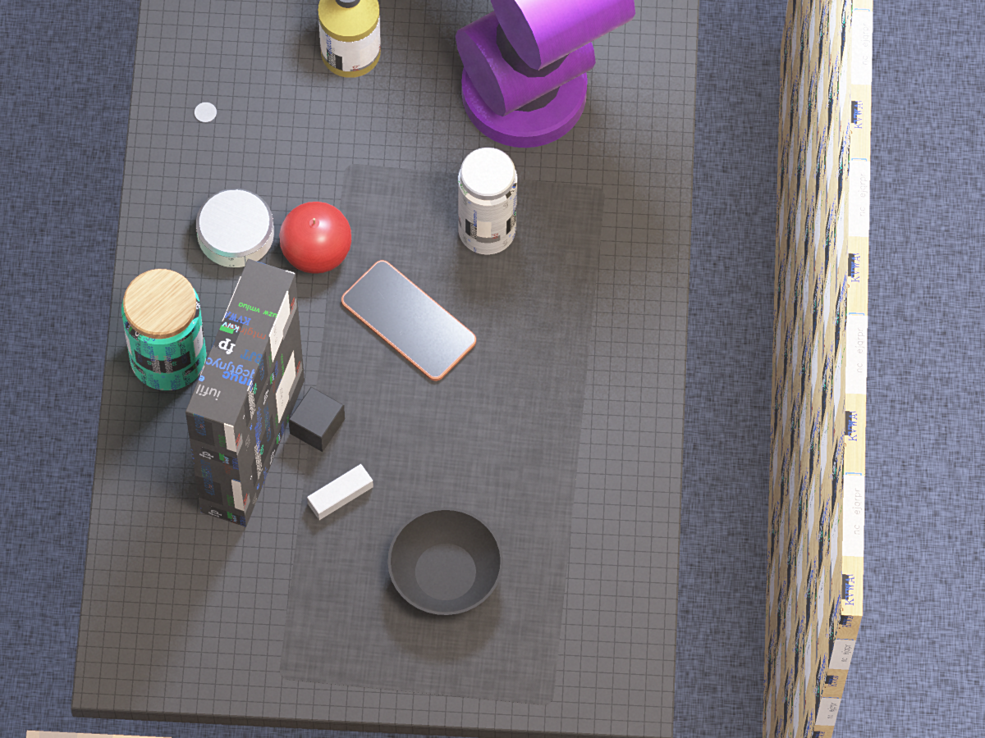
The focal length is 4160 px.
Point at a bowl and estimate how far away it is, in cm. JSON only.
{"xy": [445, 561], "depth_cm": 446.8}
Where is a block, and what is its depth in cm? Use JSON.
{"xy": [340, 492], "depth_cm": 448.2}
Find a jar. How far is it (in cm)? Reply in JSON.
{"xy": [487, 201], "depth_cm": 449.9}
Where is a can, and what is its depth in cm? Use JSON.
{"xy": [235, 227], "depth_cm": 459.3}
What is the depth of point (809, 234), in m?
4.811
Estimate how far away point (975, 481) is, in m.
5.423
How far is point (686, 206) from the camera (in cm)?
464.7
